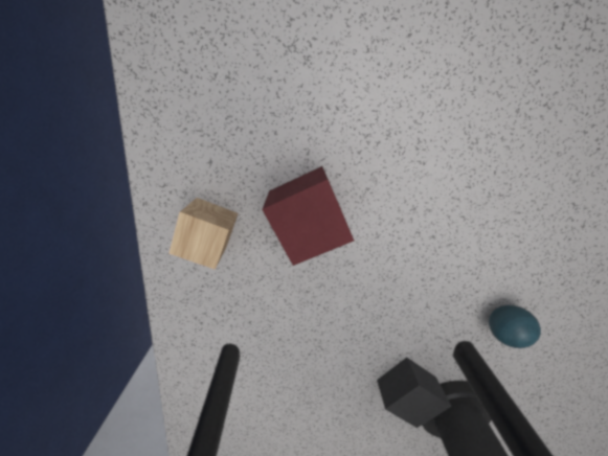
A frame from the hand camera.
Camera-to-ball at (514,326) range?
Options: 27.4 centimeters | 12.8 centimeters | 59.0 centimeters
27.4 centimeters
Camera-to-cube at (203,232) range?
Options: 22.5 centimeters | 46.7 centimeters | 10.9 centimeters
22.5 centimeters
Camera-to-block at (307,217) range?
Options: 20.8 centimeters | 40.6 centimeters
20.8 centimeters
